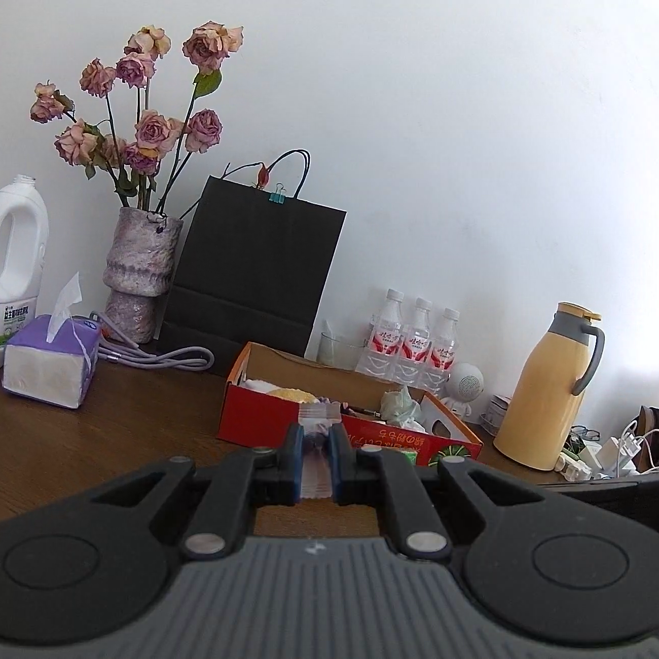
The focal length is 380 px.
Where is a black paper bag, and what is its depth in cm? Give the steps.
Location: (257, 257)
Opposite edges: (179, 263), (318, 303)
Size in pixels = sqrt((318 - 179)^2 + (303 - 263)^2) = 145 px
Physical size: about 24.9 cm
Depth = focal length * physical size / size in pixels = 380 * 24.9 / 145 = 65.3 cm
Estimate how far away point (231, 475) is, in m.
0.084
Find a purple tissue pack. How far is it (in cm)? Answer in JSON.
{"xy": [55, 374], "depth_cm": 33.4}
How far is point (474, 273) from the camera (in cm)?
75.4
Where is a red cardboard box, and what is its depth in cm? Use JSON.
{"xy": [252, 419], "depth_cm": 41.2}
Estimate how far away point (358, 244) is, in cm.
72.8
